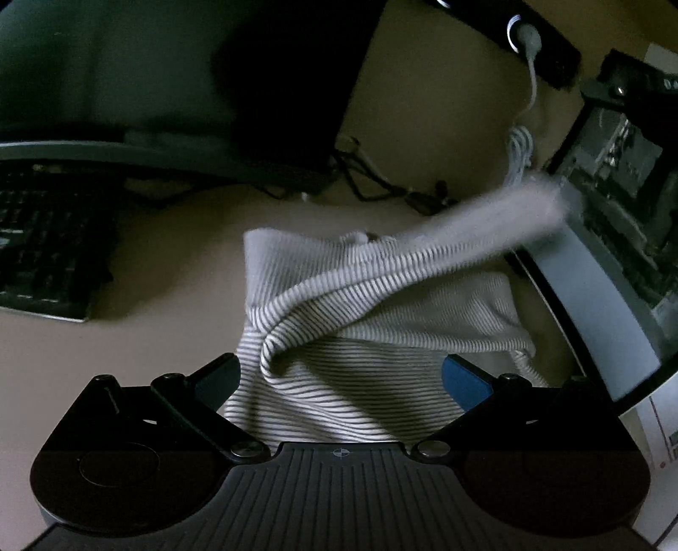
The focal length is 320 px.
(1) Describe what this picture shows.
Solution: A black gripper reaches toward a striped grey and white cloth on a beige desk, with a keyboard, screens and cables around it.
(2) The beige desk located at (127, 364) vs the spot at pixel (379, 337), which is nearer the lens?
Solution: The beige desk located at (127, 364).
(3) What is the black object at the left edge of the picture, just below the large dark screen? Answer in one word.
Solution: Keyboard
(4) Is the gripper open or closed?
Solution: The gripper is open.
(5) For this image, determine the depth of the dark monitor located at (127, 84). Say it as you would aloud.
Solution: One hundred forty-eight millimetres.
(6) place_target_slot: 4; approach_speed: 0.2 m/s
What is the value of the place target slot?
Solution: The place target slot is 4.
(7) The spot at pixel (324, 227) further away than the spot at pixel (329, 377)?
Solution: Yes.
